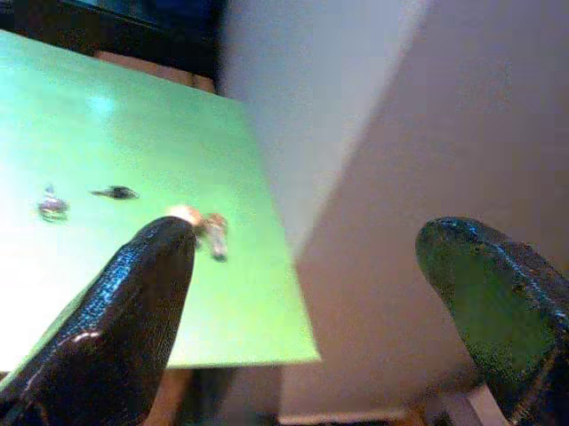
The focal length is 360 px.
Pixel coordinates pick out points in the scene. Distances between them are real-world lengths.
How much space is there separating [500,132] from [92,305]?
1.191ft

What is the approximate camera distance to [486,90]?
295 millimetres

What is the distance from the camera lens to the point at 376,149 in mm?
314

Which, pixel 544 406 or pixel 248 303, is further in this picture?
pixel 248 303

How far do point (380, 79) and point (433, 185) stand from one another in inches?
4.72

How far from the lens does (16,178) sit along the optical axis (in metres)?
0.37

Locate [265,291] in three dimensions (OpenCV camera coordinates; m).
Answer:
(-0.020, 0.088, 0.385)

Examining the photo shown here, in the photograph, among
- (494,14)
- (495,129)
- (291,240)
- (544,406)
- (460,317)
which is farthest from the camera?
(291,240)

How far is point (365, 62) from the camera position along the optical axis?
0.32 meters

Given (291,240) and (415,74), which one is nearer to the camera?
(415,74)

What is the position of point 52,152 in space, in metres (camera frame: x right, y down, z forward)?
(-0.273, -0.067, 0.424)

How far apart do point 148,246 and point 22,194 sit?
0.37m

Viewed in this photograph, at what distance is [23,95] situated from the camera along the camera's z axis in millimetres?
489

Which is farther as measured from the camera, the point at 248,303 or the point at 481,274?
the point at 248,303

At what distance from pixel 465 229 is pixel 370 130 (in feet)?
0.76

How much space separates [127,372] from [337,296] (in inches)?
15.37

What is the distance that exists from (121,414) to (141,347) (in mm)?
12

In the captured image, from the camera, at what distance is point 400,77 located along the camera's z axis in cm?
27.5

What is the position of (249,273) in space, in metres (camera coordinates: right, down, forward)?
(-0.038, 0.070, 0.394)

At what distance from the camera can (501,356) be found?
0.237 ft

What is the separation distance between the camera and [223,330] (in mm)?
331

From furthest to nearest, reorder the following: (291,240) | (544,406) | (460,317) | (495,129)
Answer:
1. (291,240)
2. (495,129)
3. (460,317)
4. (544,406)

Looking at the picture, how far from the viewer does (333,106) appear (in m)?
0.36
